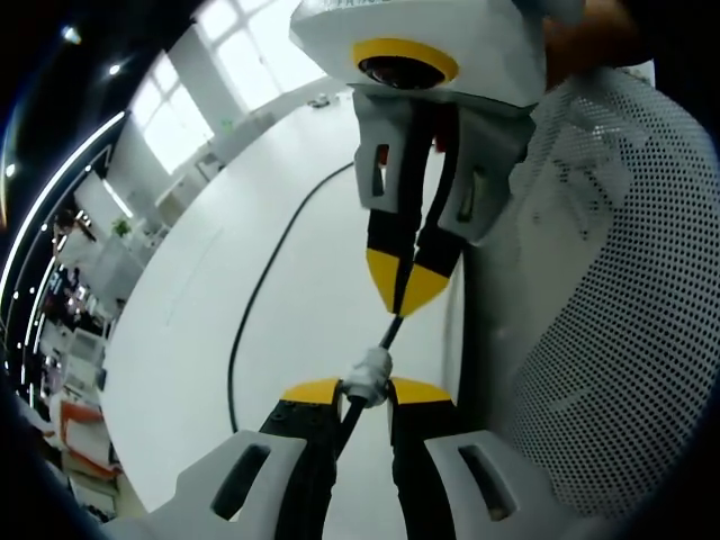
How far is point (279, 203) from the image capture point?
49.9 centimetres

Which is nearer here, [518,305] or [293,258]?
[518,305]

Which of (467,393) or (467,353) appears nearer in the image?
(467,393)

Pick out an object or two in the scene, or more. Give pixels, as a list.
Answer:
- white cable gland (367, 377)
- black cable (388, 333)

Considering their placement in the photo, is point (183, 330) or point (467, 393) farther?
point (183, 330)

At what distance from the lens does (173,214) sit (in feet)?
7.648

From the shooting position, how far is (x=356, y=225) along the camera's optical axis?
1.160 feet

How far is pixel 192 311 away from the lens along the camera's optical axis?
37.9 centimetres

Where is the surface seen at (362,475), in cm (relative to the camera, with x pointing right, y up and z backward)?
(-0.1, -17.8, -15.2)

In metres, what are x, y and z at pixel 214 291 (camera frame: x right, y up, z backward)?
(-0.283, -0.037, -0.387)

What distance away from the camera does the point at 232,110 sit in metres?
1.936

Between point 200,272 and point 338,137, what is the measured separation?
55.7 cm

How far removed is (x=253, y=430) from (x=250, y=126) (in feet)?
6.099

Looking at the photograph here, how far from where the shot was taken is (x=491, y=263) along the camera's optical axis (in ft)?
0.786

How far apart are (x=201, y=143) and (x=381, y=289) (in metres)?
3.706

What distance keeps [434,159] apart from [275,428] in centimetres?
46.5

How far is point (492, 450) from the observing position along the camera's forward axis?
0.152 feet

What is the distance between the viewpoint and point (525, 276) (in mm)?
210
